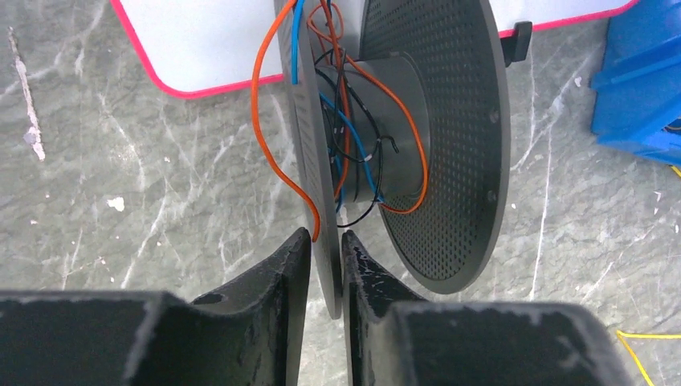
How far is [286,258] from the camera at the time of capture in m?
0.106

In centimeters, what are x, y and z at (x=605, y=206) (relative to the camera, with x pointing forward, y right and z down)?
(34.6, 26.9, 1.1)

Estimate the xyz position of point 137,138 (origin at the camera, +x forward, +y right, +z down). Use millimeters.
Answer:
(283, -166, -46)

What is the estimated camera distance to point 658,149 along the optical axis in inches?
11.63

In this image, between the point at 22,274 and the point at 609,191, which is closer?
the point at 22,274

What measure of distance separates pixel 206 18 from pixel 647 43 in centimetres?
35.8

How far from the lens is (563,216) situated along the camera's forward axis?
339 mm

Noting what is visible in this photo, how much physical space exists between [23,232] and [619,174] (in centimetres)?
54.3

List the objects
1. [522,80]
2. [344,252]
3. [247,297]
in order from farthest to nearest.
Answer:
[522,80]
[344,252]
[247,297]

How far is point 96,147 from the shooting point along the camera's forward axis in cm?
27.9

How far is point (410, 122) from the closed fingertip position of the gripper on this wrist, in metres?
0.065

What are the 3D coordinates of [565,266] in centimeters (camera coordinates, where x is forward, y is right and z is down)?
(34.0, 22.4, 7.1)

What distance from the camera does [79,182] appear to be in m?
0.277

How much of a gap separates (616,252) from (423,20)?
341mm

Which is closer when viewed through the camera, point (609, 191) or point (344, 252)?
point (344, 252)

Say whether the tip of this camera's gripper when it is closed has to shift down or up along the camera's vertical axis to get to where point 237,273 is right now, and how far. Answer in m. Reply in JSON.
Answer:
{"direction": "down", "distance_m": 0.049}

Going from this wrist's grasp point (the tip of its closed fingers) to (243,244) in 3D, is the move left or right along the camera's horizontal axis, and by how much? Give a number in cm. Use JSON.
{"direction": "left", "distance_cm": 7.6}

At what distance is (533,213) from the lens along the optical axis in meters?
0.335

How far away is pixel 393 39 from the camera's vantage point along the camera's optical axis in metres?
0.183

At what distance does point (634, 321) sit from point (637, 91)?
0.759 feet

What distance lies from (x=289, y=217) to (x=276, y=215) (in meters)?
0.011

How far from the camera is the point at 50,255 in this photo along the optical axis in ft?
0.902

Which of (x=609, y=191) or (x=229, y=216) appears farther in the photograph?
(x=609, y=191)

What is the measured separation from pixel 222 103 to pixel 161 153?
0.066 meters

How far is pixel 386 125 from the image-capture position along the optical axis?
0.534 feet

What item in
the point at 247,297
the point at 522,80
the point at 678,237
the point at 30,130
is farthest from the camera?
the point at 678,237

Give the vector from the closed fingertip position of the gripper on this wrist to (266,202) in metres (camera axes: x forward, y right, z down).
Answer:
(0.149, -0.057, -0.011)
